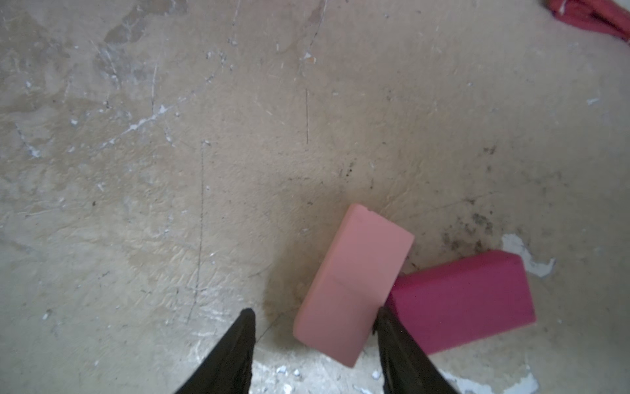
Scanning the image column by column from right to left, which do you reach first, the pale pink bar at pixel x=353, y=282 or the red block at pixel x=464, y=300?
the red block
Copying the photo's arrangement of the pale pink bar and the red block at pixel x=464, y=300 onto a shelf, which side would the red block at pixel x=464, y=300 occupy, left or right?
right
